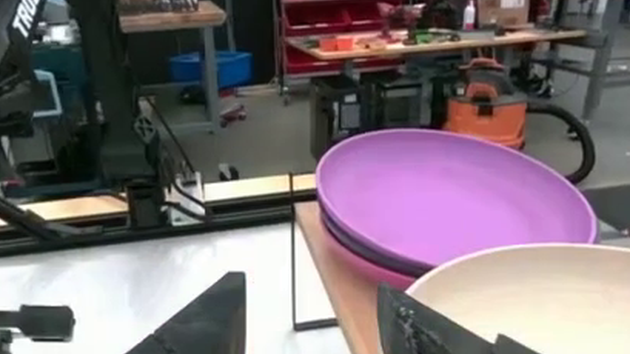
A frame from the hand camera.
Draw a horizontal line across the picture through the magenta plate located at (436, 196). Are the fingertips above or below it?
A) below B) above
A)
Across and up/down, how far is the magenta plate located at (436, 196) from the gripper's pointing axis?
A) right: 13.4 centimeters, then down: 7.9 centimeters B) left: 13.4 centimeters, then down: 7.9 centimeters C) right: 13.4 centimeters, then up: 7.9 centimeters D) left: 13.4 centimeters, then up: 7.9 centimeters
A)
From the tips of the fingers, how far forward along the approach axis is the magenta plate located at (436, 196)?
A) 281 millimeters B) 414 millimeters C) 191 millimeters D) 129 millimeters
A)
